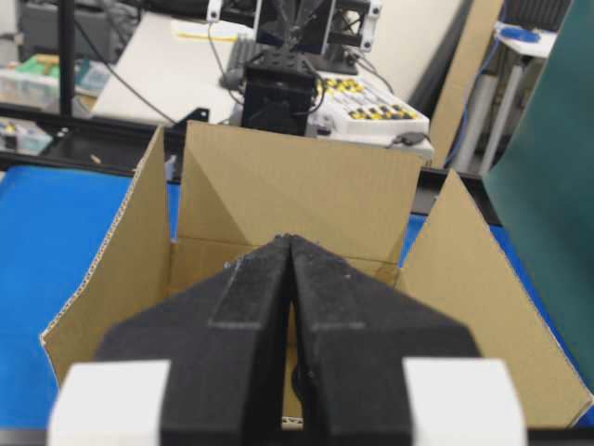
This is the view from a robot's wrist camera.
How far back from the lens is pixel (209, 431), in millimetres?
About 75 millimetres

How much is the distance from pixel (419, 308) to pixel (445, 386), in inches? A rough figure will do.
About 1 inch

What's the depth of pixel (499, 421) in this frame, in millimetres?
About 79 millimetres

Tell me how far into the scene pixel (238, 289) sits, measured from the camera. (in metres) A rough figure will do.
About 0.12 metres

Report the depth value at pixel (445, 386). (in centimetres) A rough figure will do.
About 8 centimetres

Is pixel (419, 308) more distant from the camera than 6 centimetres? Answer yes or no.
Yes

